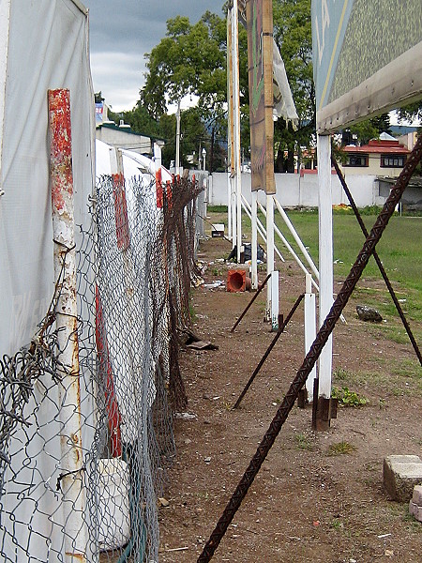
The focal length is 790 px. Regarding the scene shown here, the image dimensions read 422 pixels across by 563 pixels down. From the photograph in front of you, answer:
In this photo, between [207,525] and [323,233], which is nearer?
[207,525]

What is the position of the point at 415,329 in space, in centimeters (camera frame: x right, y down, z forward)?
(290, 68, 1123)

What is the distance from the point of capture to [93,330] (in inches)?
135

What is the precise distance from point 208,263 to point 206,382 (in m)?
11.7

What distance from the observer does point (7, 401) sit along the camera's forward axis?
2111 mm

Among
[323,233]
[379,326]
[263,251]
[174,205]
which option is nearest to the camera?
[323,233]

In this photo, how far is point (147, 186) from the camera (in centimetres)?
739

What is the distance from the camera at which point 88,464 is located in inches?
125

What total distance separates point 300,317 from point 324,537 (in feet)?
23.5

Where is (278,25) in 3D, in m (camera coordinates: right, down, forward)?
(4.14, -15.55, 48.22)

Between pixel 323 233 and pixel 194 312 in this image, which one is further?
pixel 194 312

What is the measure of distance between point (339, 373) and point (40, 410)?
5778 millimetres

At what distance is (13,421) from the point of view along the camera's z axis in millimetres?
2100

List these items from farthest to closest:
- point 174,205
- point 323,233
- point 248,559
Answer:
point 174,205 → point 323,233 → point 248,559

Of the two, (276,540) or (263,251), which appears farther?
(263,251)

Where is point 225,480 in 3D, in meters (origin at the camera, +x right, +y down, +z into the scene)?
(0.10, 1.35, 5.37)

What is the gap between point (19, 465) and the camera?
2.39 metres

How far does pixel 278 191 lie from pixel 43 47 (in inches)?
1895

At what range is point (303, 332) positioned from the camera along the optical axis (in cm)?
1041

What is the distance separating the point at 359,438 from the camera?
6164 millimetres

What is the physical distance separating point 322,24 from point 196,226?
16.3 metres

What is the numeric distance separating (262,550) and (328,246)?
266cm

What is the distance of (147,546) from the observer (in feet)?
13.9
